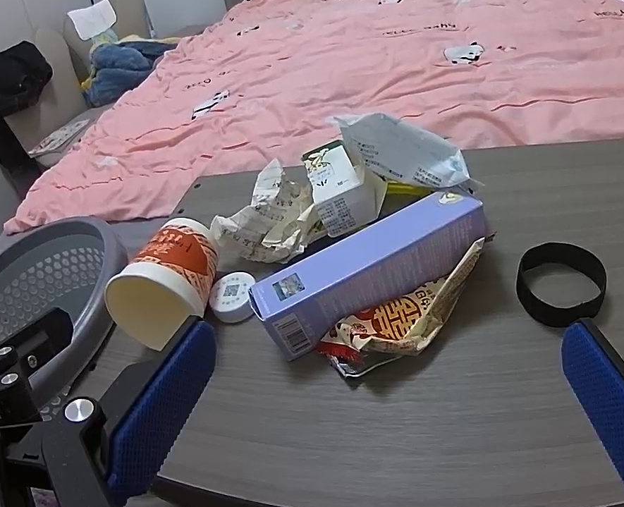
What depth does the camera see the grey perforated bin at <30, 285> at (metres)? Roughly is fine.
about 0.47 metres
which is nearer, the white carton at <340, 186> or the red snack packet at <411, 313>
the red snack packet
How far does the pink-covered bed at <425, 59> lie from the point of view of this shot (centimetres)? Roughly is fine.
about 80 centimetres
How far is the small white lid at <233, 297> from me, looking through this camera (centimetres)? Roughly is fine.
about 30 centimetres
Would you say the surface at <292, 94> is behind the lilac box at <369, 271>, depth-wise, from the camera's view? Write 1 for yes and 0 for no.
1
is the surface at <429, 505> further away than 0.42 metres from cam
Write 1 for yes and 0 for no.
0
